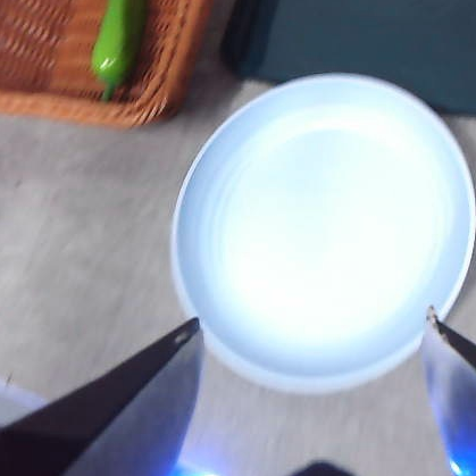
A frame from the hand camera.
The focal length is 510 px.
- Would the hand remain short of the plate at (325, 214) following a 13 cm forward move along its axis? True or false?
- true
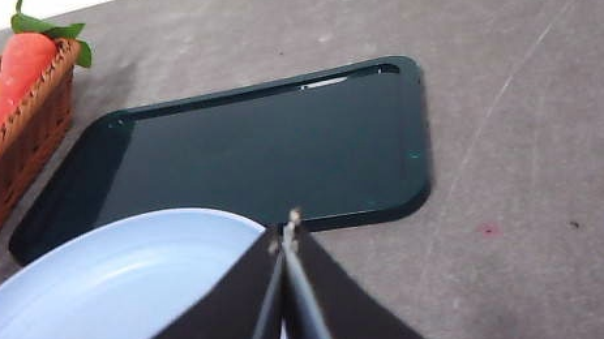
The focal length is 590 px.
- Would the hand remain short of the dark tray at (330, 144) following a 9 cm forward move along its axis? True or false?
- true
